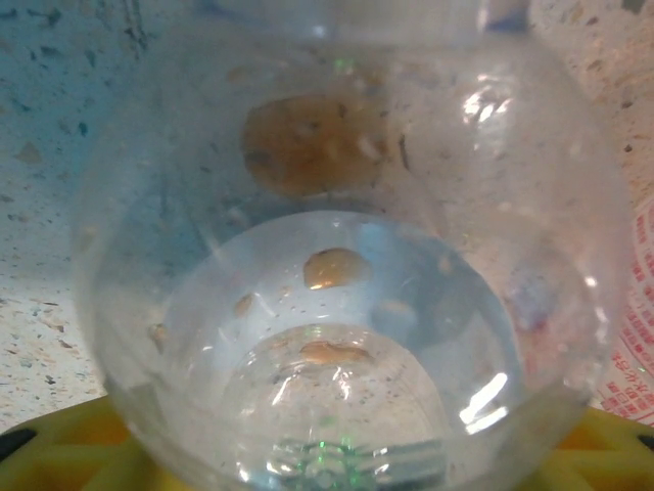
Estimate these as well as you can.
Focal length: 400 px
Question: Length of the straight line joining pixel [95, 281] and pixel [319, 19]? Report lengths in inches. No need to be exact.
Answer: 3 in

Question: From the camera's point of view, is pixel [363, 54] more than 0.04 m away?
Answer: yes

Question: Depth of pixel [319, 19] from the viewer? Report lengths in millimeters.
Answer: 62 mm

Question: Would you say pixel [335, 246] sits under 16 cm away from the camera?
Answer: yes

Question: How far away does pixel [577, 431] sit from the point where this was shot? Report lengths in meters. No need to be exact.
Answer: 0.07 m

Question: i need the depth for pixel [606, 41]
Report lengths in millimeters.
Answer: 66 mm

